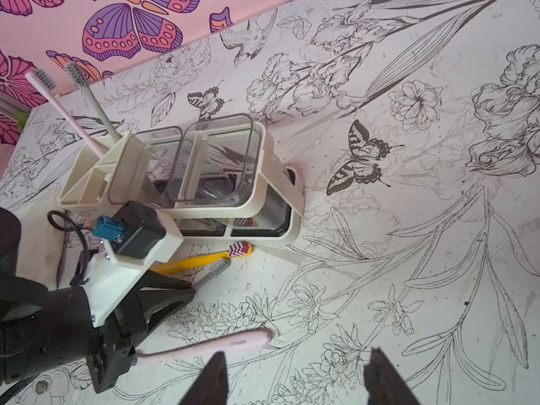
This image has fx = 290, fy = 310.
the toothbrush holder seen at (79, 185) lateral side vs the fingertips: Left.
forward gripper travel left to the toothbrush holder seen at (79, 185): 21.7 cm.
